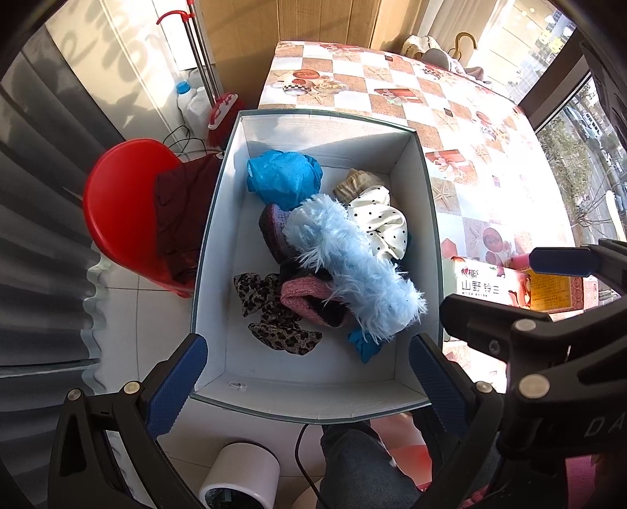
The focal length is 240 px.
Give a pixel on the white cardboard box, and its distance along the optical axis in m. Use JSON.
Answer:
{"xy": [220, 251], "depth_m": 0.223}

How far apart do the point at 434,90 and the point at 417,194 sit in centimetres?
40.1

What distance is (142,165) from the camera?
0.422m

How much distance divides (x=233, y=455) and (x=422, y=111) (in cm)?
106.3

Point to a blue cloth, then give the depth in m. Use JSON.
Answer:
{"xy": [284, 176], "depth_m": 0.229}

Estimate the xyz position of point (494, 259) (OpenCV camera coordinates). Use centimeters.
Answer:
(29.9, -1.2, 30.0)

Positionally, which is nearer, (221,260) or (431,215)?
(431,215)

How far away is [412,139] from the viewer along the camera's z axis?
0.235 m

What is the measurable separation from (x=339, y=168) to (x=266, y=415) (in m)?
0.304

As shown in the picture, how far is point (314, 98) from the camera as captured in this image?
35.1cm

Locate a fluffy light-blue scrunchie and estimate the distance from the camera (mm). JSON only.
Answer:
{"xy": [353, 266], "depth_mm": 179}

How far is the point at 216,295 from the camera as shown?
21.9 cm

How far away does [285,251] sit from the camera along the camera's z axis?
0.806 feet

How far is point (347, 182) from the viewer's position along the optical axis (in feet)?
0.889

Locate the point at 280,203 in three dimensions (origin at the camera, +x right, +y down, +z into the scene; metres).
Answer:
(-0.030, -0.070, 0.258)

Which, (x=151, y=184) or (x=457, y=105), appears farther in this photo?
(x=151, y=184)

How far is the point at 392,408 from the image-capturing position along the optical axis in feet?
0.531

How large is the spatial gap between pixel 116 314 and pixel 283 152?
100.8 centimetres

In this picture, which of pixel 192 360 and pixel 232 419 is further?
pixel 232 419

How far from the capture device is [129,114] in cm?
64.5
